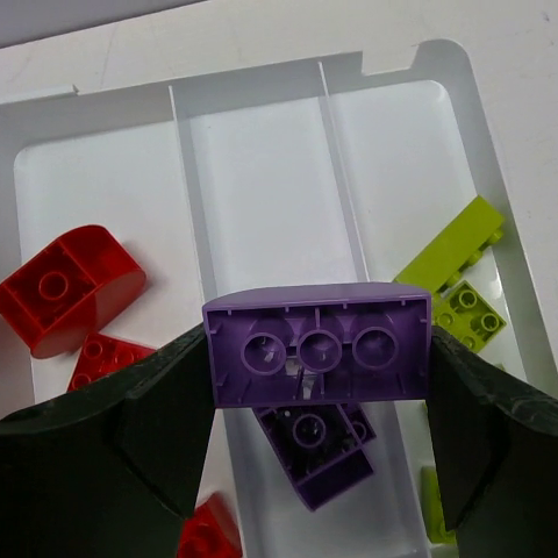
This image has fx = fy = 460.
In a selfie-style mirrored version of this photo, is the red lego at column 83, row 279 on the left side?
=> no
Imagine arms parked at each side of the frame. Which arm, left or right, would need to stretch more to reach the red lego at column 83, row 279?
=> right
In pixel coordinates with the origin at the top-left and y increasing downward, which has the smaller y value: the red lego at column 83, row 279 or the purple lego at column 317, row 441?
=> the red lego
